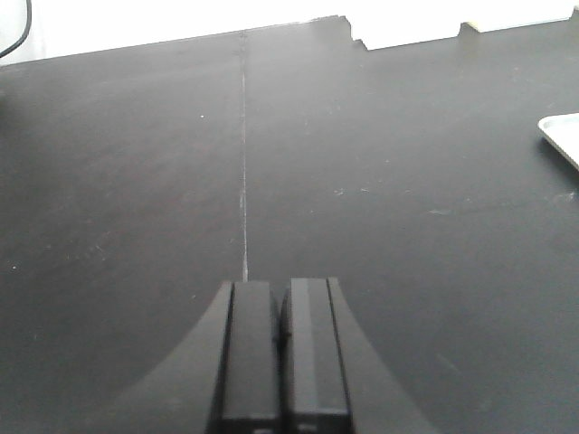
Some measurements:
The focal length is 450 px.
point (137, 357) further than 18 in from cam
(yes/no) no
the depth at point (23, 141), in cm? 53.1 cm or so.
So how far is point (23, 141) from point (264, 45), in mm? About 374 mm.
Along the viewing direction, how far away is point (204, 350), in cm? The camera is 8.4 cm from point (204, 350).
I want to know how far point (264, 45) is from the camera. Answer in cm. That's 70.9 cm.
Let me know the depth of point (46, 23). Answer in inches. Depth: 30.5 in.
